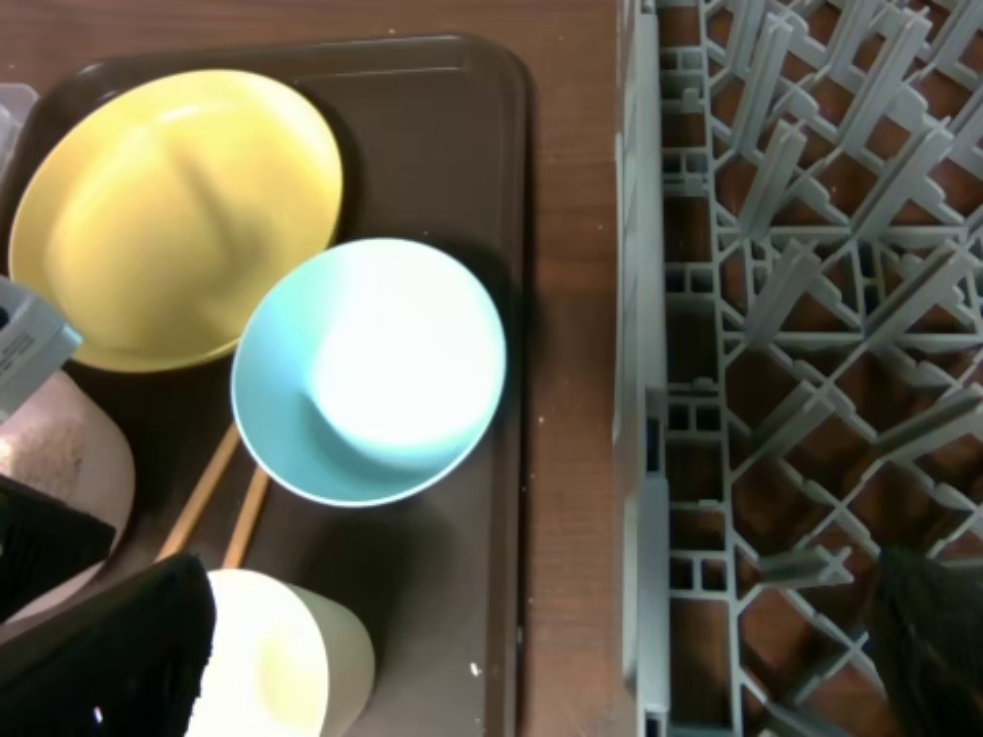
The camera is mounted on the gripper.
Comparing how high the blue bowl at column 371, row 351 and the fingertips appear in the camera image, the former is higher.
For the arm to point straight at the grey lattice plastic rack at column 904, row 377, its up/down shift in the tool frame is 6 centimeters down.
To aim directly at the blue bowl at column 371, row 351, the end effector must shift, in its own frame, down.
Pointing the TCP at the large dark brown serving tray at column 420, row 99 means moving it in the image up.
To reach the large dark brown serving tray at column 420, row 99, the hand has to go left.
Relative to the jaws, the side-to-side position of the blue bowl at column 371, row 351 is 8 centimeters to the left.
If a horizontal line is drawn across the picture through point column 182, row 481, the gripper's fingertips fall below it.
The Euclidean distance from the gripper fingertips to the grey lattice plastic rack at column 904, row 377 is 27 centimeters.
